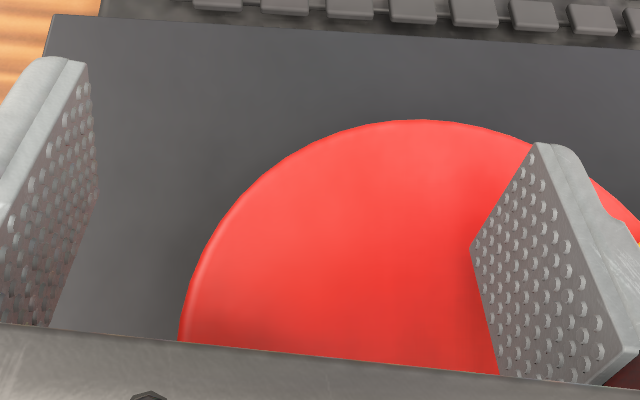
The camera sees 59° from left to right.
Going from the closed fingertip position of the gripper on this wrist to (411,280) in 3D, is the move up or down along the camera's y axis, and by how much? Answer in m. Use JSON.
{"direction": "down", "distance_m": 0.029}

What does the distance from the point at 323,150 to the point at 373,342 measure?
60 millimetres

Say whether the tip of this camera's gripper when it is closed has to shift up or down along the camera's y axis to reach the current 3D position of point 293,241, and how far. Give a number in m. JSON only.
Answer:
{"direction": "down", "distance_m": 0.019}

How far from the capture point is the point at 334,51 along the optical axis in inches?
10.47

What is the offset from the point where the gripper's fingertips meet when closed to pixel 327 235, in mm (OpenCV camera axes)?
(5, 17, 29)

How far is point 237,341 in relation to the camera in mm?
144

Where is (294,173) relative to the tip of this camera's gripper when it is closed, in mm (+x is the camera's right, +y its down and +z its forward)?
(-5, -1, 37)

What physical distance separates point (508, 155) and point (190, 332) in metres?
0.111

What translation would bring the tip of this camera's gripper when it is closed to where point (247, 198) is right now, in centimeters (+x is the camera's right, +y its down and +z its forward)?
(-1.8, 0.7, 3.2)

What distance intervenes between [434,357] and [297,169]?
66mm

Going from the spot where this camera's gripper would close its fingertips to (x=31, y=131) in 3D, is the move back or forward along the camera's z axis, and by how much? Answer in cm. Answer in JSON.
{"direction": "back", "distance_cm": 3.7}

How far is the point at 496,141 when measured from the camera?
0.599 feet

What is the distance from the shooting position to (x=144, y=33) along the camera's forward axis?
0.258m

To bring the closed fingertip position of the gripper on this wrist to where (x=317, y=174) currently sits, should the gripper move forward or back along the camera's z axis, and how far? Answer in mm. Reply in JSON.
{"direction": "forward", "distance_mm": 38}

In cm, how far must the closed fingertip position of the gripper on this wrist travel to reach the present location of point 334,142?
4.6

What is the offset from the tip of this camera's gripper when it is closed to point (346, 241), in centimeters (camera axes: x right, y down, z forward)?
(1.0, 1.9, 2.9)

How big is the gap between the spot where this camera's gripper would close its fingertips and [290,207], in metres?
0.034

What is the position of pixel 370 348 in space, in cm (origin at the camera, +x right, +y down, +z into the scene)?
(1.3, 3.8, 14.7)

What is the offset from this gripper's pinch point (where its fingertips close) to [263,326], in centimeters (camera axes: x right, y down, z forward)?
(-1.2, 4.0, 1.5)

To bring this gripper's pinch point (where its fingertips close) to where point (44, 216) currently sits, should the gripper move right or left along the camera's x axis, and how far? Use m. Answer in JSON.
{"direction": "left", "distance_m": 0.044}
